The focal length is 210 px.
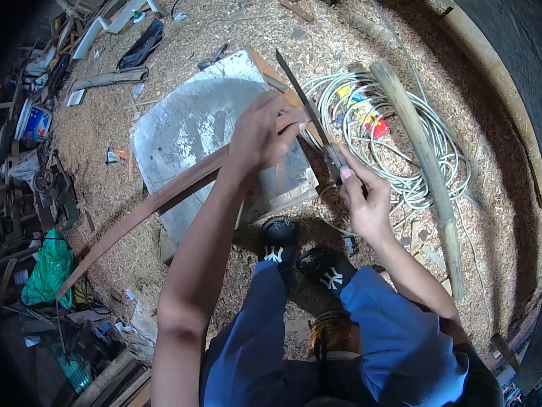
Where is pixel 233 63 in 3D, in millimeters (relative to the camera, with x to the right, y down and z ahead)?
(-80, -270, 334)

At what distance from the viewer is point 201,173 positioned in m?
0.35

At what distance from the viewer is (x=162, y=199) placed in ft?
1.21

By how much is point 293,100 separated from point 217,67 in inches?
9.71

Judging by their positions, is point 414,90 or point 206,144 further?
point 414,90

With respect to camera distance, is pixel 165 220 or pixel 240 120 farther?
pixel 165 220

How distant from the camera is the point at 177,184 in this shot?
36.1cm

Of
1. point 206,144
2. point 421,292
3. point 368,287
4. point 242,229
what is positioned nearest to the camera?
point 421,292

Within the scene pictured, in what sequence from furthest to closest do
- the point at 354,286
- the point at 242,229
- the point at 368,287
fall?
1. the point at 242,229
2. the point at 354,286
3. the point at 368,287

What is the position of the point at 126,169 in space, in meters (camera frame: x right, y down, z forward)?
(-0.567, -0.132, 0.662)

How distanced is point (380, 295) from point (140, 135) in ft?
1.96

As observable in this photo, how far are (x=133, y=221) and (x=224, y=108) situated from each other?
0.30 metres

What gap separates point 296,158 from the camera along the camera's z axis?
348mm

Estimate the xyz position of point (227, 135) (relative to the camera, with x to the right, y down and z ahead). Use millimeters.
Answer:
(-80, -121, 356)

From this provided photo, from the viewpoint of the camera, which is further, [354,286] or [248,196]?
[354,286]

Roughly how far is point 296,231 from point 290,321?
34.7 cm

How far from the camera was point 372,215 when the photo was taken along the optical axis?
26.2 centimetres

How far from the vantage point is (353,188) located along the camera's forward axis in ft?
0.89

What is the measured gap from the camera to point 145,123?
0.37 m

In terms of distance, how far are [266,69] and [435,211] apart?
24.62 inches

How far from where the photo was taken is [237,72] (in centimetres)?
33.6

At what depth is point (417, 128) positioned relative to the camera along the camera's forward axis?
14.08 inches

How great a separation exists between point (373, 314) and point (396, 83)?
47.8cm
